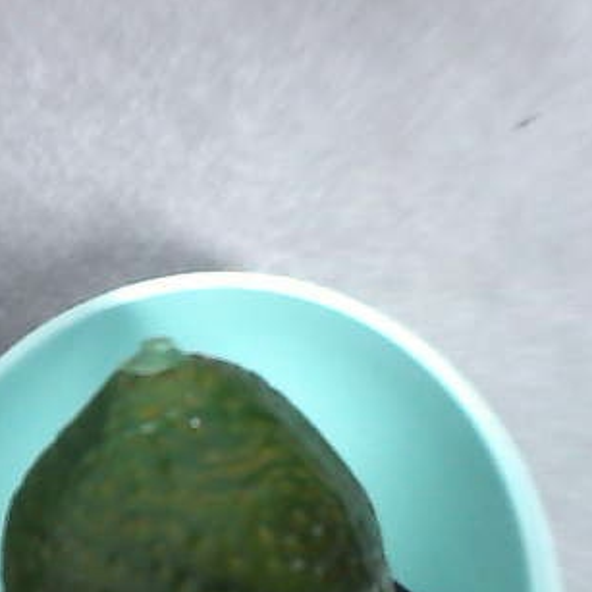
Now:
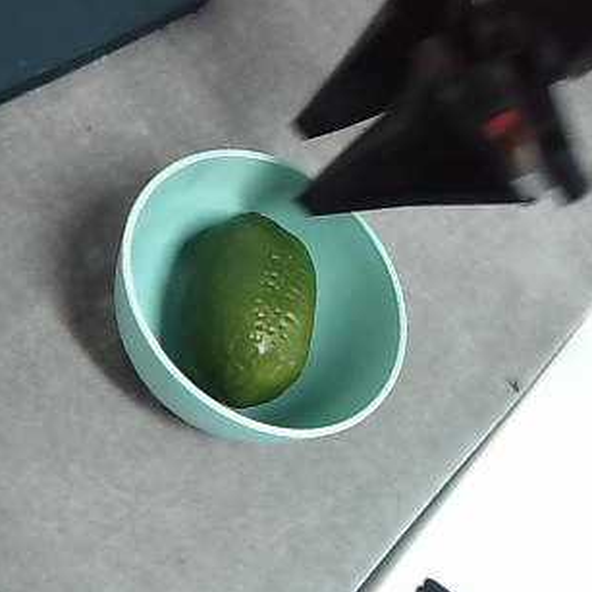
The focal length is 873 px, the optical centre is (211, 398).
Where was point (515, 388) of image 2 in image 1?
out of view
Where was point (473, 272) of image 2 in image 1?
out of view
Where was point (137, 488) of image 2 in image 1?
out of view
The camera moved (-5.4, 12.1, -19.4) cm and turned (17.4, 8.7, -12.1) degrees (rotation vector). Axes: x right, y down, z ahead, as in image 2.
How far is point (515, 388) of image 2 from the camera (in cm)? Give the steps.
Same point in image 1: out of view, so can't triangulate
Depth ~ 44.7 cm
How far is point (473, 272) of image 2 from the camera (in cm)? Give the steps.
Same point in image 1: out of view, so can't triangulate
Depth ~ 46.3 cm
